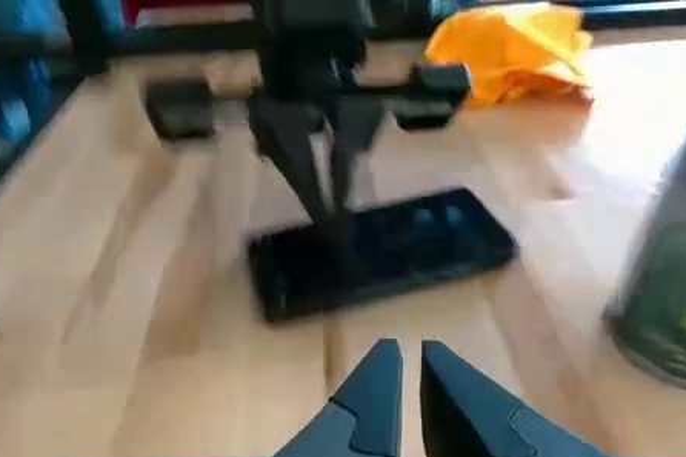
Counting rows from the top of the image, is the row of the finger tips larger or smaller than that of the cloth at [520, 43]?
Larger.

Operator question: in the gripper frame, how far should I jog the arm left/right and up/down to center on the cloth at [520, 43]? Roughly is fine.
Right by 12cm and up by 10cm.

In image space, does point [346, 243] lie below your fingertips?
No.

